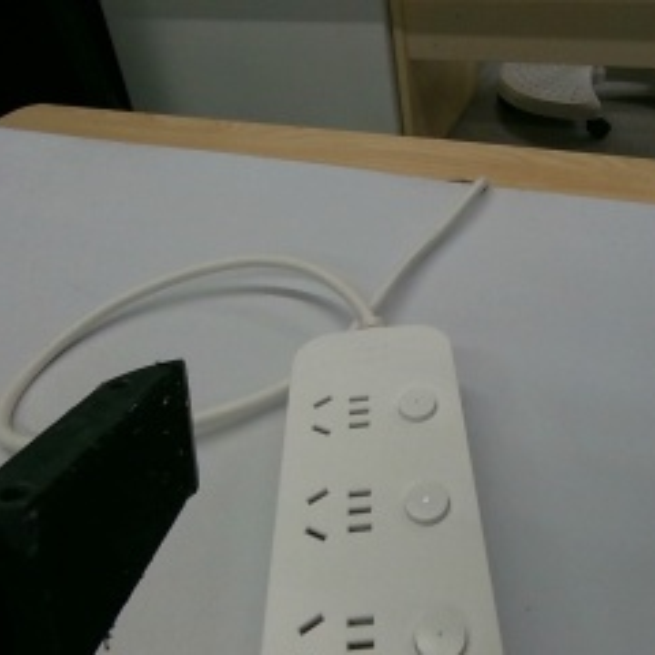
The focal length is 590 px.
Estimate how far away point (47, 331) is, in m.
0.322
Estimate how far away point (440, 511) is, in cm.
18.4
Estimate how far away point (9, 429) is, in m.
0.267
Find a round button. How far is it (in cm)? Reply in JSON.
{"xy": [427, 498], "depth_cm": 18.8}
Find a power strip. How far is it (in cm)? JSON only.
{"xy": [377, 577], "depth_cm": 17.4}
